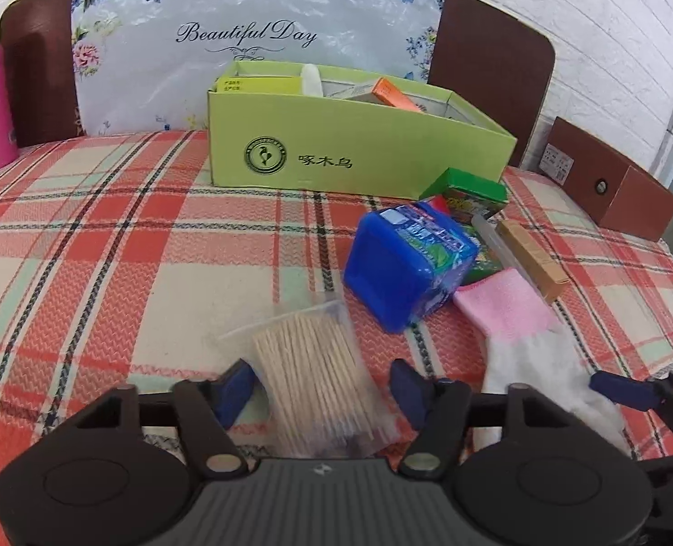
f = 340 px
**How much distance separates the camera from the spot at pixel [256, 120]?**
It's about 23.6 cm away.

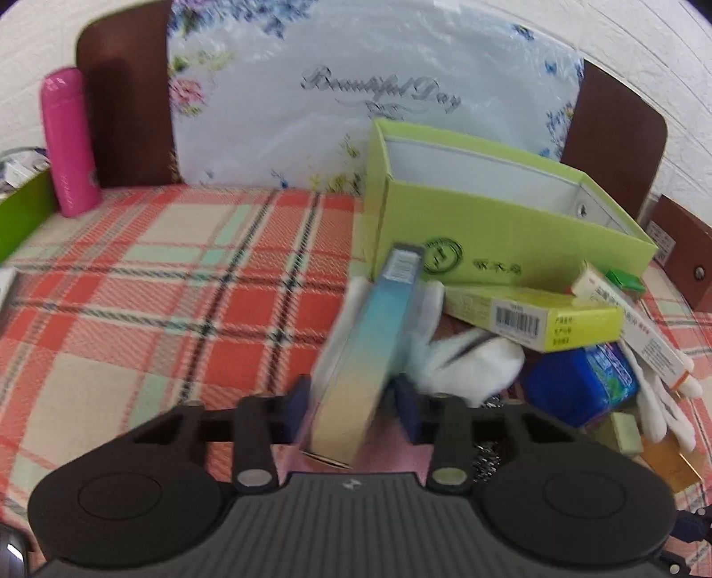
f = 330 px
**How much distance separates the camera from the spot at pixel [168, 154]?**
It's about 33.7 cm away.

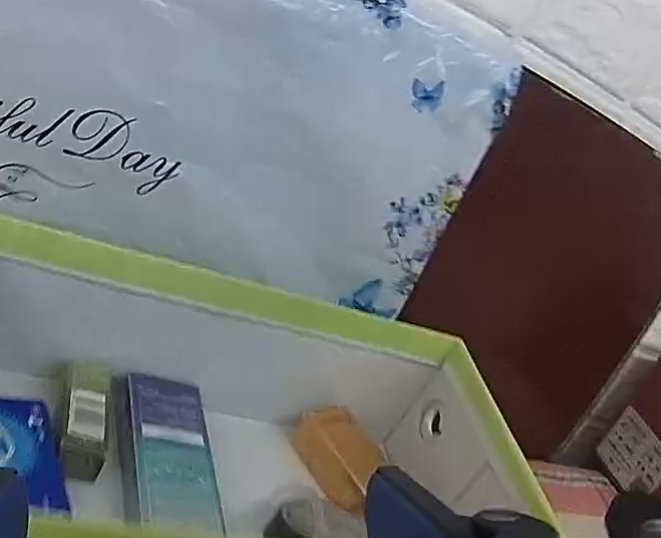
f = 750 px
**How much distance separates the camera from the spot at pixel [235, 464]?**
It's about 37.5 cm away.

